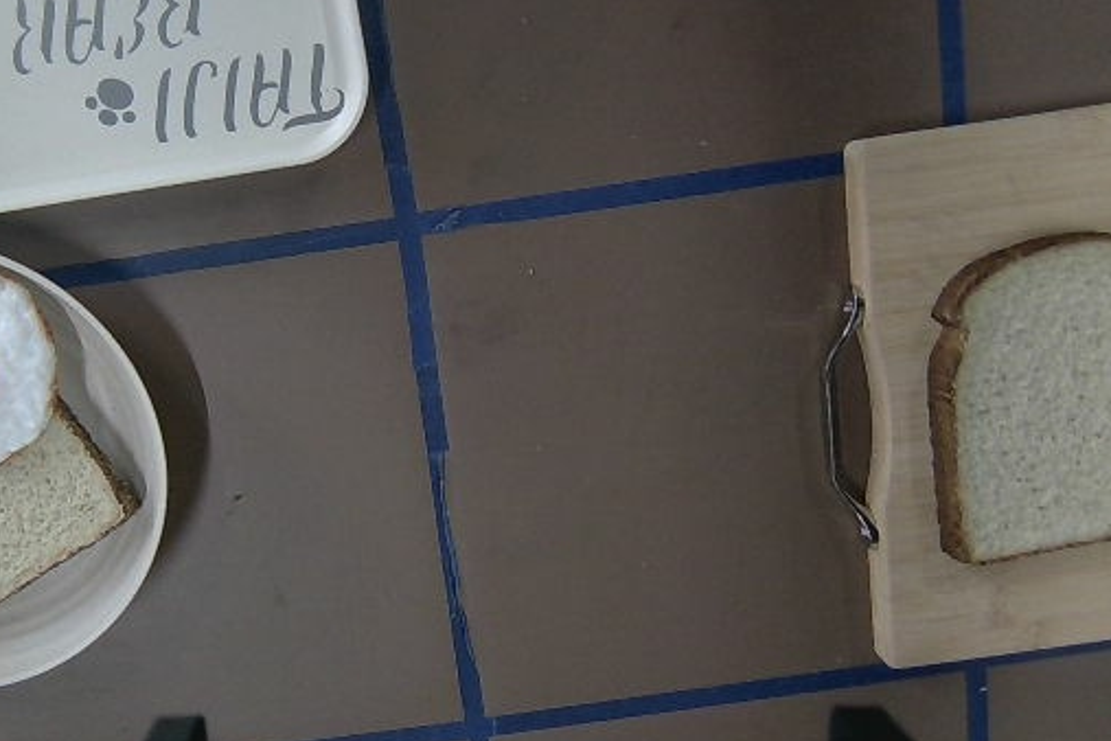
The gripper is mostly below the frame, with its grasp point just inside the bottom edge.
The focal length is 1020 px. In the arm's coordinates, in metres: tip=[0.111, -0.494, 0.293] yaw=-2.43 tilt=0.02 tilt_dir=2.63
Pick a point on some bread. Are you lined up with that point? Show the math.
Bread: pixel (1033, 354)
Where the gripper would land: (461, 411)
Gap right in the image: about 0.239 m
Gap up in the image: about 0.023 m
Image right, in the arm's axes = (cos(yaw), sin(yaw)) = (cos(-2.43), sin(-2.43)) = (-0.757, -0.653)
Image up, in the arm's axes = (-sin(yaw), cos(yaw)) = (0.653, -0.757)
Move = gap right * image right + gap up * image up = 0.239 * (-0.757, -0.653) + 0.023 * (0.653, -0.757) = (-0.166, -0.173) m
Goal = tip + move = (0.111, -0.494) + (-0.166, -0.173) = (-0.055, -0.667) m
Length of the move = sqrt((-0.166)^2 + (-0.173)^2) = 0.240 m
Lined up (within 0.02 m)? 0.240 >= 0.02, so no
